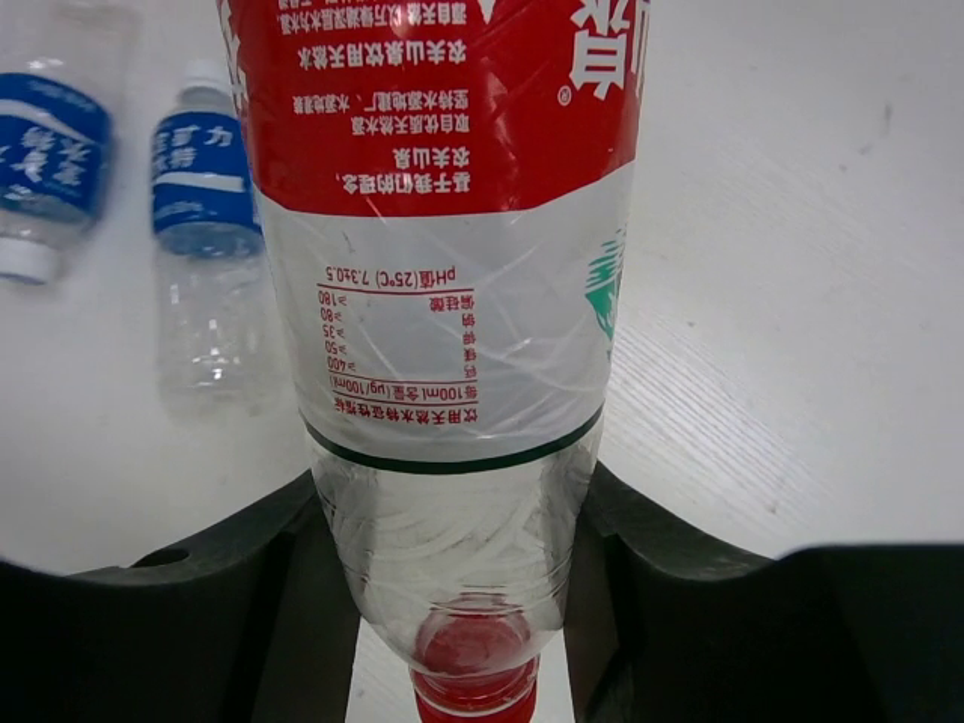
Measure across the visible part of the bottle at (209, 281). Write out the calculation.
Real span ≈ 21.1 cm
Edge pixels: (196, 60), (217, 406)
Apparent span = √((217 − 196)² + (406 − 60)²) = 347 px
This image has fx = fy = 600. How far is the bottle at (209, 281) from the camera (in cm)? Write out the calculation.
Depth = focal length × real span ÷ apparent span = 600 × 21.1 ÷ 347 = 36.5 cm
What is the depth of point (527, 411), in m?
0.09
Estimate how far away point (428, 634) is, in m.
0.10
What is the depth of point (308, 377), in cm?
8.8
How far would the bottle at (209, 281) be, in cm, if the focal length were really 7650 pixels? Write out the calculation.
Depth = focal length × real span ÷ apparent span = 7650 × 21.1 ÷ 347 = 465.2 cm
